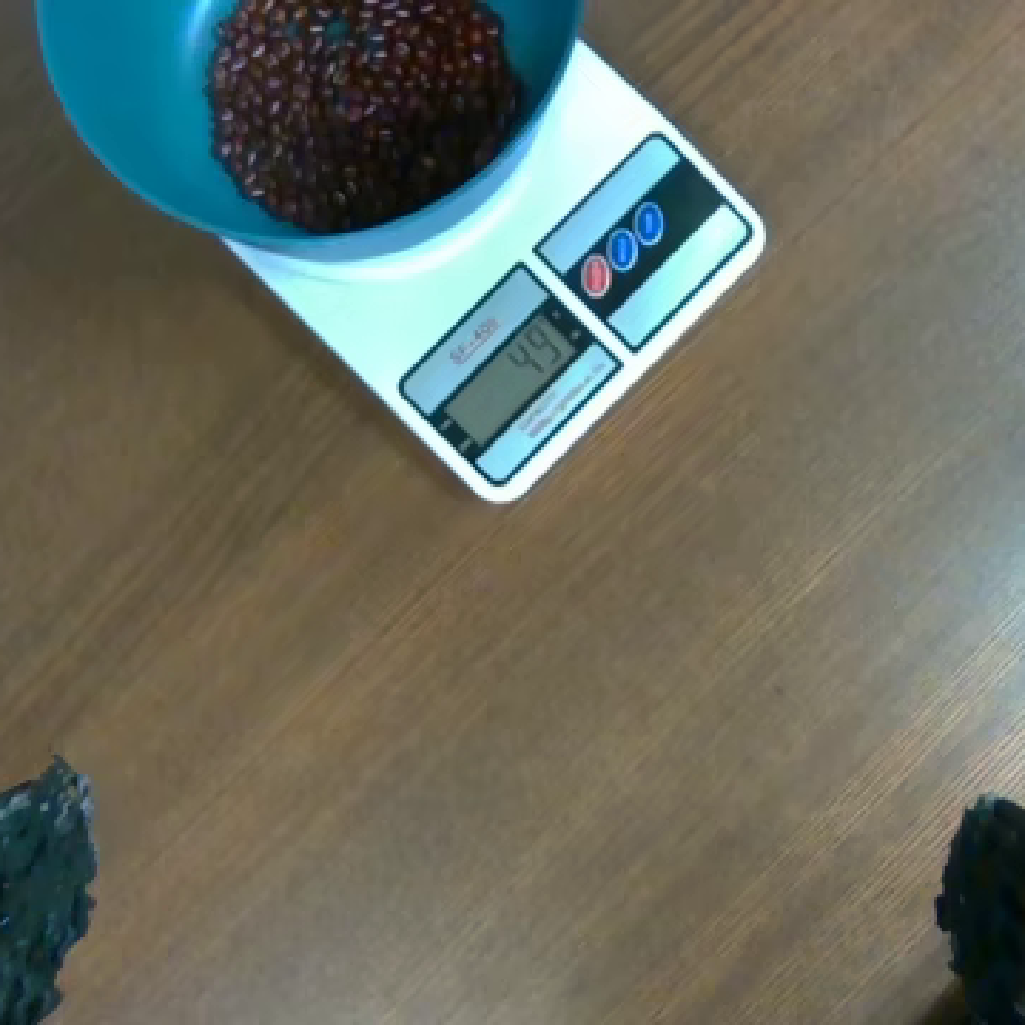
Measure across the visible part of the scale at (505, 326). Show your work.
Real size ≈ 15.4 cm
Edge pixels: (364, 381), (646, 99)
Apparent size = √((646 − 364)² + (381 − 99)²) = 399 px
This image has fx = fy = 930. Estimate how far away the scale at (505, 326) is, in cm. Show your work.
Distance from the camera = focal length × real size ÷ apparent size = 930 × 15.4 ÷ 399 = 35.9 cm
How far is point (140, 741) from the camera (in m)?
0.36
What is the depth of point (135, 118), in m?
0.30
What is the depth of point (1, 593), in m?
0.37
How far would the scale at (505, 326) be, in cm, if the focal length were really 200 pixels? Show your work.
Distance from the camera = focal length × real size ÷ apparent size = 200 × 15.4 ÷ 399 = 7.7 cm
